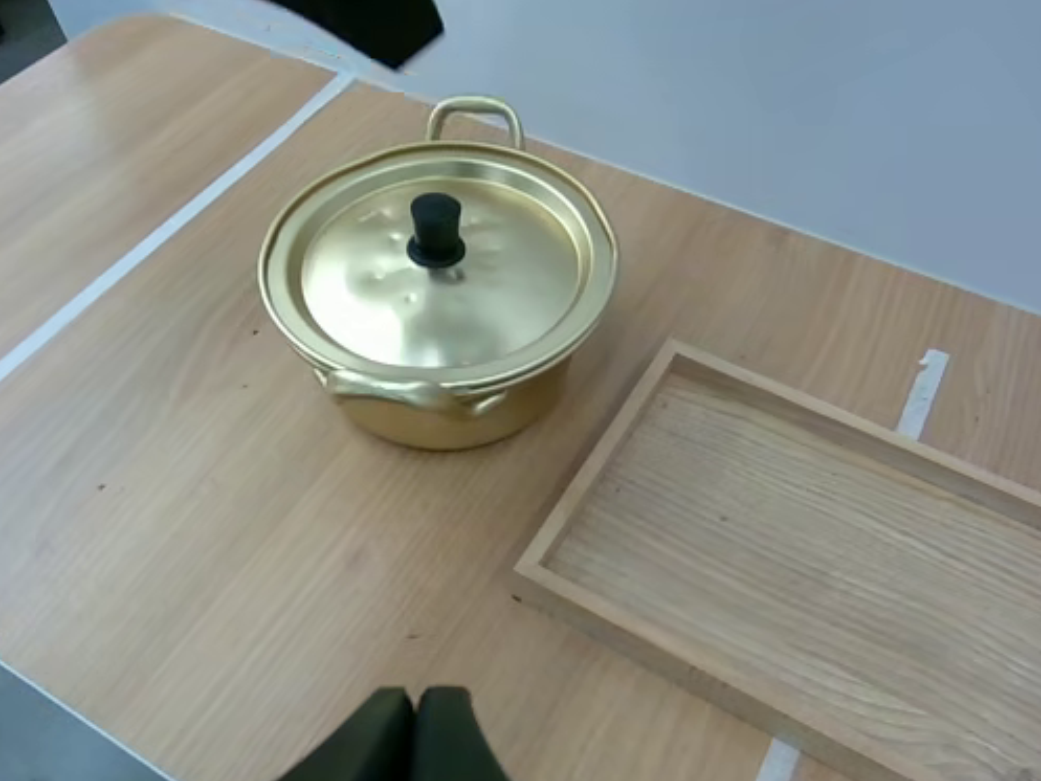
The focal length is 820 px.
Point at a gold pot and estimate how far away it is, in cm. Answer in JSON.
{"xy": [436, 275], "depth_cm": 37.1}
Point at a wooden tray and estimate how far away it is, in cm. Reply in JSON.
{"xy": [954, 635], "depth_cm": 34.9}
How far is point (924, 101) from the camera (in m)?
0.412
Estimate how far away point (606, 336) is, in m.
0.456
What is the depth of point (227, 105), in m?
0.576
